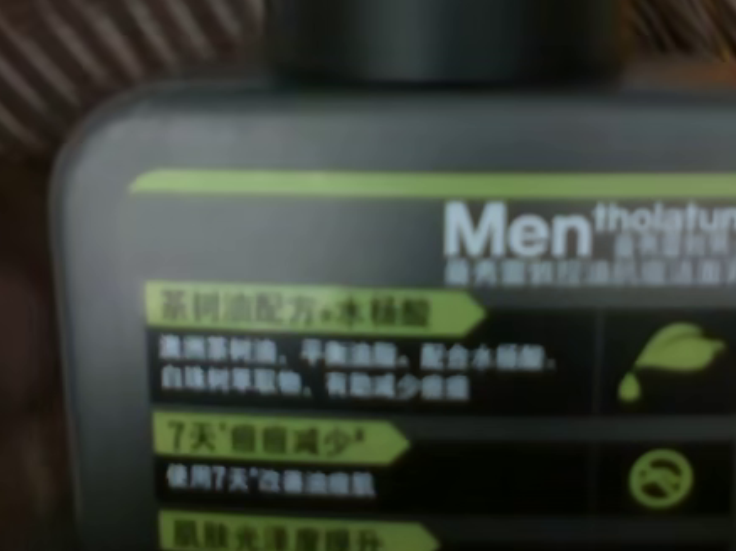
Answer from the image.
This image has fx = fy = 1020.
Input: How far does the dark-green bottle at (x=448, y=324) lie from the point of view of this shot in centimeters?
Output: 7.4 centimetres
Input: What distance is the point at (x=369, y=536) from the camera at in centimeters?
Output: 7.8 centimetres
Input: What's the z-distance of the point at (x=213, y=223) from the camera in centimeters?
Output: 7.4 centimetres
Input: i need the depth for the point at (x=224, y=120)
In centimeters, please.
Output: 7.2 centimetres
